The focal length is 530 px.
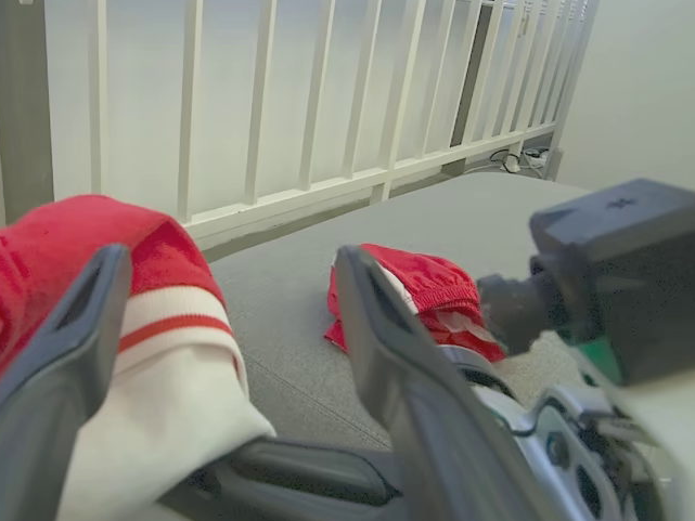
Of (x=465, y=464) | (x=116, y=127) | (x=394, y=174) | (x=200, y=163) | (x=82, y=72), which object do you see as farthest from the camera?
(x=394, y=174)

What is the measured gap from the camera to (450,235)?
84.0 cm

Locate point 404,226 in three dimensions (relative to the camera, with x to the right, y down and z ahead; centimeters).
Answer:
(8.2, -5.1, 84.6)

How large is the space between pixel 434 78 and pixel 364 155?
1.257ft

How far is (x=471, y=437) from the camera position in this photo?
75 mm

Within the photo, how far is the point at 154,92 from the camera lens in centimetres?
105.3

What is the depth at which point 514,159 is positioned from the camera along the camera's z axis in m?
2.479

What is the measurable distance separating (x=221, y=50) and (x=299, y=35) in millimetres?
217

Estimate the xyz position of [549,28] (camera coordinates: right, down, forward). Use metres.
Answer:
(0.795, -0.939, 2.336)

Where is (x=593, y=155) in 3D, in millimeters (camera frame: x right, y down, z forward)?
(1035, -460, 2581)

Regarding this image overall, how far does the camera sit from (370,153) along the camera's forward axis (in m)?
1.583

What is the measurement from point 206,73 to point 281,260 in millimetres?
591

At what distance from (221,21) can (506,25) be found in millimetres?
1312

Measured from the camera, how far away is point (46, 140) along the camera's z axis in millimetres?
858

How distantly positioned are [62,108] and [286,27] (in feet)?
1.766

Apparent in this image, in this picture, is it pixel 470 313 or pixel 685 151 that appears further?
pixel 685 151

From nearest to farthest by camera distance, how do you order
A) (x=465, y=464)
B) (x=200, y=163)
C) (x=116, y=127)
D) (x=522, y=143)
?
(x=465, y=464)
(x=116, y=127)
(x=200, y=163)
(x=522, y=143)

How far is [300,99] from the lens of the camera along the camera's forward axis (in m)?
1.292

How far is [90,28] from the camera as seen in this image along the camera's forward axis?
0.698 metres

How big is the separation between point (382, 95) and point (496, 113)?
0.808 meters

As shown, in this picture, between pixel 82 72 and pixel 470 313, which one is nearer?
pixel 470 313

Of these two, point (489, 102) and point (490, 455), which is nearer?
point (490, 455)

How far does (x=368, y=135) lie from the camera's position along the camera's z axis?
1546 millimetres
